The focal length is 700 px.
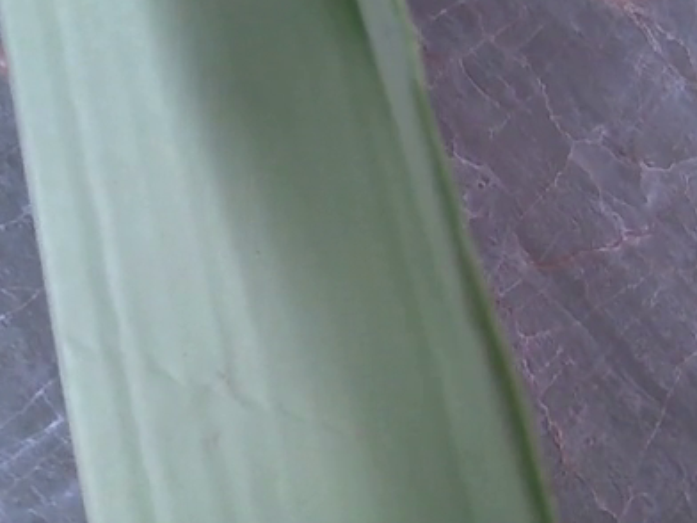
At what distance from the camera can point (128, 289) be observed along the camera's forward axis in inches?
2.63

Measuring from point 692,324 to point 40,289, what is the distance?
176 mm

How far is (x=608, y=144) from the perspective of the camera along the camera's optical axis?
0.695ft

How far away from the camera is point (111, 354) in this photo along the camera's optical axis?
62 millimetres

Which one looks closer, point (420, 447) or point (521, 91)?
point (420, 447)

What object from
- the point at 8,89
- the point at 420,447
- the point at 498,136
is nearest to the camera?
the point at 420,447

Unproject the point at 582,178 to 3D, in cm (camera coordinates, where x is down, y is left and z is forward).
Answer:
(-2.4, -6.9, 20.6)

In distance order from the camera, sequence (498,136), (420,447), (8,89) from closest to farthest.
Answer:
(420,447) < (8,89) < (498,136)

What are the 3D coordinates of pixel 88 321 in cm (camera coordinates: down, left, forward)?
(0.6, 2.4, 6.5)

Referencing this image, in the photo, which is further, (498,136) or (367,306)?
(498,136)

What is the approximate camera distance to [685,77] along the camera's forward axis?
227mm

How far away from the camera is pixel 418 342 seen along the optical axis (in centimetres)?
6.2

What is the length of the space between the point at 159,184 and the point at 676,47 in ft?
0.70

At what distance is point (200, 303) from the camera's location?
2.53 inches

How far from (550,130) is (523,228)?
0.110 feet

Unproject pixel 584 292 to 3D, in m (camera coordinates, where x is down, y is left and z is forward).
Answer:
(0.009, -0.066, 0.194)

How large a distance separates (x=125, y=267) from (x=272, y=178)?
0.056ft

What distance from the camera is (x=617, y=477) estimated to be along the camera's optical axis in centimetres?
18.0

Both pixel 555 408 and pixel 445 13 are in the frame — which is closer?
pixel 555 408

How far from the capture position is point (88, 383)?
2.43 inches

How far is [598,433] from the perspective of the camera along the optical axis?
18.3cm
